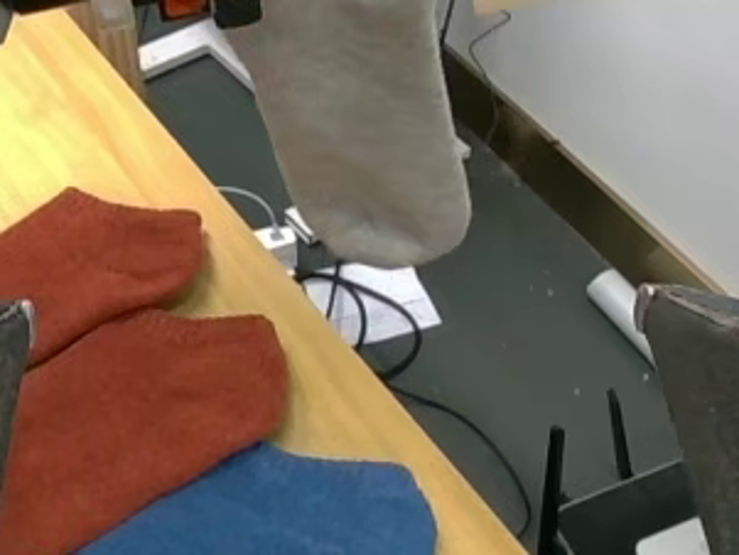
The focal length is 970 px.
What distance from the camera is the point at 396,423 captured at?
416 mm

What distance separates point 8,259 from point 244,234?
0.118 meters

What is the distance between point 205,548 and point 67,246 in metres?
0.175

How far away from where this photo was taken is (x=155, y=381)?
1.363 ft

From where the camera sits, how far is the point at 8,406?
0.317 feet

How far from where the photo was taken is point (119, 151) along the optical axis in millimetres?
516

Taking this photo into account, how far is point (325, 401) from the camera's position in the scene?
42.2cm

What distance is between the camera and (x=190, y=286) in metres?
0.464

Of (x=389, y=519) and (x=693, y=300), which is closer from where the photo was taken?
(x=693, y=300)

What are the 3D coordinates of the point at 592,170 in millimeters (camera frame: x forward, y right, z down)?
(1285, 288, -142)

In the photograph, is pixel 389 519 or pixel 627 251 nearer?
pixel 389 519

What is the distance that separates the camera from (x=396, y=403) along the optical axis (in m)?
0.422

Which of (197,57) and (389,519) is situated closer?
(389,519)

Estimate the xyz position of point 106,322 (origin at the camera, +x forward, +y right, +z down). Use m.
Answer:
(0.442, -0.123, 0.021)

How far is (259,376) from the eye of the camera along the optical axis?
42.0cm

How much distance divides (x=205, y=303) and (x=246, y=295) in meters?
0.020

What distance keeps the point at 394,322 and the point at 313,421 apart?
80.7 centimetres

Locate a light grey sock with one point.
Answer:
[357,89]
